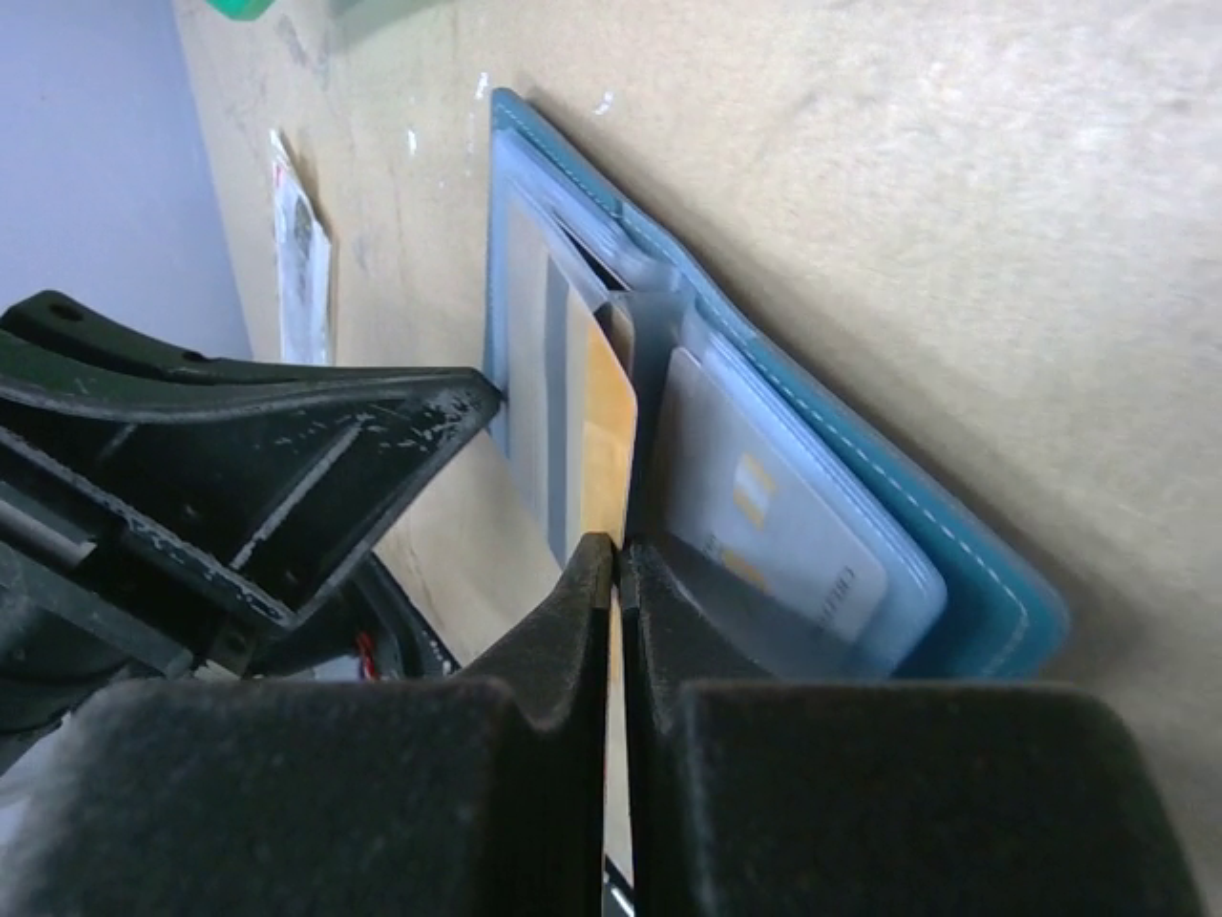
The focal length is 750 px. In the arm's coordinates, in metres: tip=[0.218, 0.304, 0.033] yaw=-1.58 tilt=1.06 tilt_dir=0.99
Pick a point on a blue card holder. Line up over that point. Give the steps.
Blue card holder: at (1003, 621)
Going straight down, the gripper lands at: (704, 520)
Offset right in the picture ~ 0.072 m
Offset up in the picture ~ 0.018 m, after correcting for the viewing angle (in raw pixels, the point is below the landing spot)
Picture right, in the arm's axes = (cos(yaw), sin(yaw)) = (cos(-1.58), sin(-1.58)) = (-0.009, -1.000)
Picture up, in the arm's axes = (-sin(yaw), cos(yaw)) = (1.000, -0.009)
Move = offset right * picture right + offset up * picture up = 0.072 * (-0.009, -1.000) + 0.018 * (1.000, -0.009) = (0.017, -0.072) m
New position = tip + move = (0.218, 0.304) + (0.017, -0.072) = (0.235, 0.232) m
Distance to move = sqrt(0.017**2 + (-0.072)**2) = 0.074 m
Lined up already (within 0.02 m)? 0.074 >= 0.02, so no
